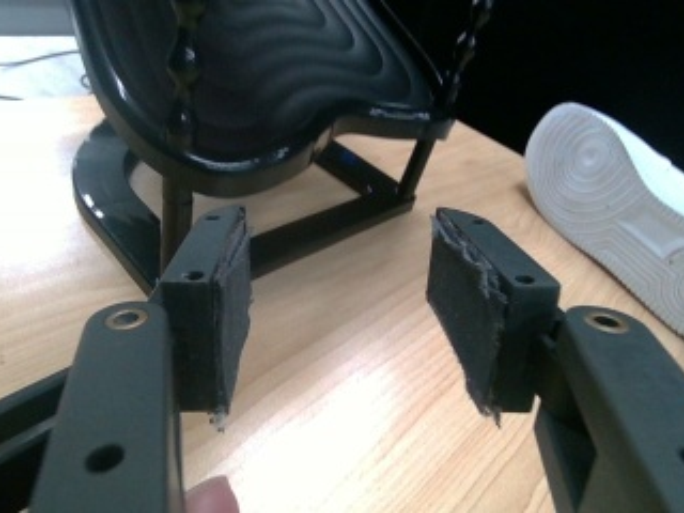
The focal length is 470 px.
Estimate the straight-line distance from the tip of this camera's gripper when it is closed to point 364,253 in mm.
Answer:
266

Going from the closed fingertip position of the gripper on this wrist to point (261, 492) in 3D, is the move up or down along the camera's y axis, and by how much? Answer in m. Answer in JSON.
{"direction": "down", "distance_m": 0.108}

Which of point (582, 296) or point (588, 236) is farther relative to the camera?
point (588, 236)

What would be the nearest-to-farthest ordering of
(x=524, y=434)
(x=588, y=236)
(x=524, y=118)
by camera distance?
(x=524, y=434) < (x=588, y=236) < (x=524, y=118)

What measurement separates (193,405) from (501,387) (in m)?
0.06

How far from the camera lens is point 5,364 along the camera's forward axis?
0.22 metres

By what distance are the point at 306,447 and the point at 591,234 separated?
0.37m

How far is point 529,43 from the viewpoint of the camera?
717mm

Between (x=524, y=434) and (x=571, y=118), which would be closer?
(x=524, y=434)

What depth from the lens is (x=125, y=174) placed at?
349 millimetres

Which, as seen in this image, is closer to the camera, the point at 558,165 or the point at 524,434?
the point at 524,434

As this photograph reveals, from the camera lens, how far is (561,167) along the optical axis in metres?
0.49

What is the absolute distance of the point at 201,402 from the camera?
0.09 meters

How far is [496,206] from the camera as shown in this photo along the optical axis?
1.666 ft

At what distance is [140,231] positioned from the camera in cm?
30.4

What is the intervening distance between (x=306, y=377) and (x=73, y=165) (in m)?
0.25

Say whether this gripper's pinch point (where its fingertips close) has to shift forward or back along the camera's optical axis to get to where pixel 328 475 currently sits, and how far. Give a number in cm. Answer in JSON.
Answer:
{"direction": "forward", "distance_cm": 11.5}

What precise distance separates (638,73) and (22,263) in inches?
29.13

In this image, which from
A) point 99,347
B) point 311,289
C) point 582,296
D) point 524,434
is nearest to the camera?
point 99,347

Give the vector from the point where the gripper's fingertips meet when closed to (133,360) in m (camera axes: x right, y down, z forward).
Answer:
(-0.032, 0.013, -0.048)

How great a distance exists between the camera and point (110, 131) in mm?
386

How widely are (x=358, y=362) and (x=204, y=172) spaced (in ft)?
0.48

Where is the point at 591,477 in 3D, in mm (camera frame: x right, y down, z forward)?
(33, 30, 64)

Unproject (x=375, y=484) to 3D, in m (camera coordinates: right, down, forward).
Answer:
(0.016, 0.113, 0.231)

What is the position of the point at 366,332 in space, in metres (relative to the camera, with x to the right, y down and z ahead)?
(0.016, 0.050, 0.310)

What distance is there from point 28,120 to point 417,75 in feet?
1.12

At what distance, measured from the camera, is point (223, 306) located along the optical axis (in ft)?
0.27
